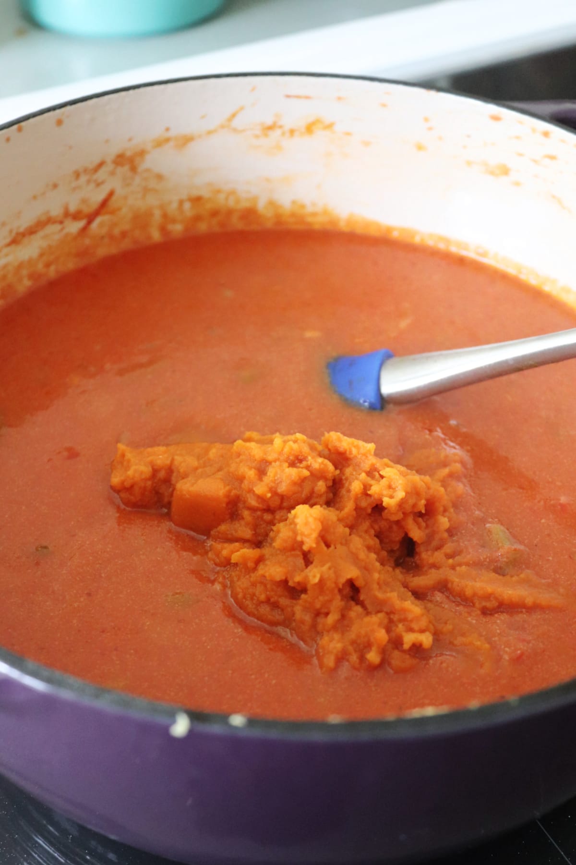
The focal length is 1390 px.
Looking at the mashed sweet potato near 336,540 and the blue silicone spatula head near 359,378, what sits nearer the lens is the mashed sweet potato.
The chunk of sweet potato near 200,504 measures 21mm across.
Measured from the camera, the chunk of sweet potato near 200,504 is 505mm away.
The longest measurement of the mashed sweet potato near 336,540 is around 164mm.
